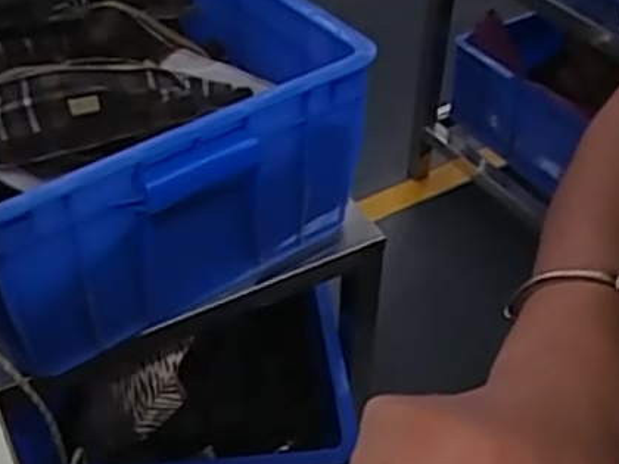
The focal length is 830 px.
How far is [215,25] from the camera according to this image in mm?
824

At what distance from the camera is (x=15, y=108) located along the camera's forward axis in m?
0.645

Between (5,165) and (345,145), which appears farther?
(345,145)

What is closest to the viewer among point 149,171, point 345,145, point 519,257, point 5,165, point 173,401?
point 149,171

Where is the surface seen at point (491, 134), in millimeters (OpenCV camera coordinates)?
(319, -172, 1487)

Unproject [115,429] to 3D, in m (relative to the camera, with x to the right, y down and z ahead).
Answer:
(-0.190, 0.193, 0.803)

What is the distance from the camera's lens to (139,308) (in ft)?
2.258

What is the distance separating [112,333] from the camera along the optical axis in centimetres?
68.6

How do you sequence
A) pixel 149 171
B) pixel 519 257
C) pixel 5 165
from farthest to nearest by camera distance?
pixel 519 257, pixel 5 165, pixel 149 171

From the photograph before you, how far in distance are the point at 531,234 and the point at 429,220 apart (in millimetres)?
166

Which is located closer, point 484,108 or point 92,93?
point 92,93

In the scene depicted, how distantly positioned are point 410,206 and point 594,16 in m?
0.463

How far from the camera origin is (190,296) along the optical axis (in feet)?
2.382

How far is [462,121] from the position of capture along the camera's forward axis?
147.3 cm

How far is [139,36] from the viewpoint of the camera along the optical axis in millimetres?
805

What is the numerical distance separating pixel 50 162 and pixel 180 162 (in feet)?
0.414

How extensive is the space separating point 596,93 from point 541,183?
0.175 m

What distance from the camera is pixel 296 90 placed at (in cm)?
63.8

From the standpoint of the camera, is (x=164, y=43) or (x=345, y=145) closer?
(x=345, y=145)

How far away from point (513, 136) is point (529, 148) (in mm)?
38

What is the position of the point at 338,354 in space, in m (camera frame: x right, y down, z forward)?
(0.031, 0.133, 0.912)

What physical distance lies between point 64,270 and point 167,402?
0.795 feet

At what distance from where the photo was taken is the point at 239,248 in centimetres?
73.1
